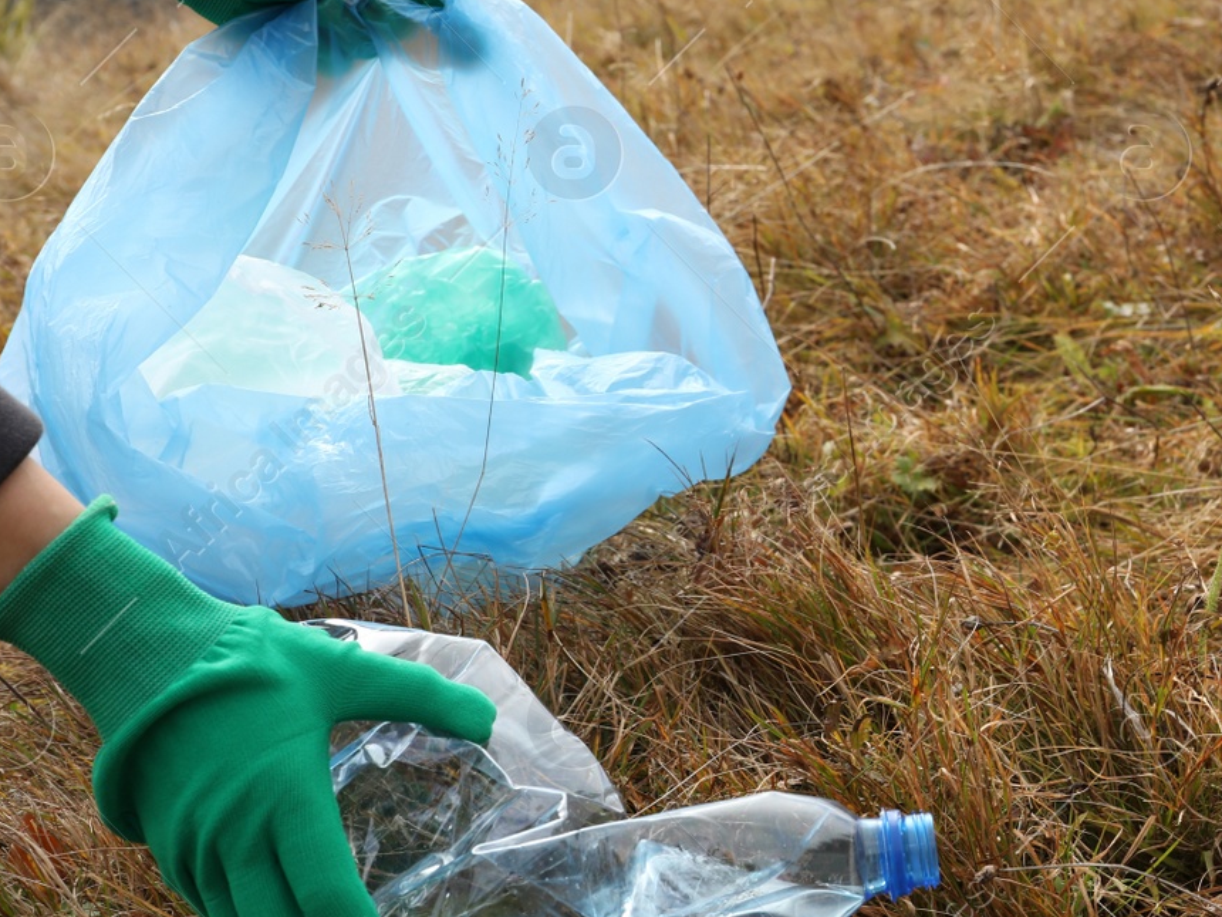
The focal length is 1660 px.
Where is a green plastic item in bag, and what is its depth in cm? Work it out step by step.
Position in the image: (462, 310)
Edge pixels: (363, 297), (563, 329)
Span in pixels = sqrt((563 - 363)^2 + (329 - 297)^2) = 203 px
True span ≈ 9.6 cm
Distance from the camera = focal length * true span / span in pixels = 1660 * 9.6 / 203 = 78.5 cm
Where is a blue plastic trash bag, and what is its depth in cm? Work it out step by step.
Position in the image: (374, 267)
Edge pixels: (19, 316), (756, 295)
Span in pixels = sqrt((756 - 19)^2 + (316 - 295)^2) = 737 px
True span ≈ 33.4 cm
Distance from the camera = focal length * true span / span in pixels = 1660 * 33.4 / 737 = 75.2 cm
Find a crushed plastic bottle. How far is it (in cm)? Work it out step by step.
Position in the image: (587, 856)
Edge pixels: (337, 788), (934, 885)
Span in pixels = sqrt((934 - 337)^2 + (885 - 788)^2) = 605 px
True span ≈ 21.8 cm
Distance from the camera = focal length * true span / span in pixels = 1660 * 21.8 / 605 = 59.8 cm
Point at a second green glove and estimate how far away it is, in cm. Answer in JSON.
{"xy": [230, 748], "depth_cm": 50.3}
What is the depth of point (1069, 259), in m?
1.06
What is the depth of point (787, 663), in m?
0.70
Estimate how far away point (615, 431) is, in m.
0.71
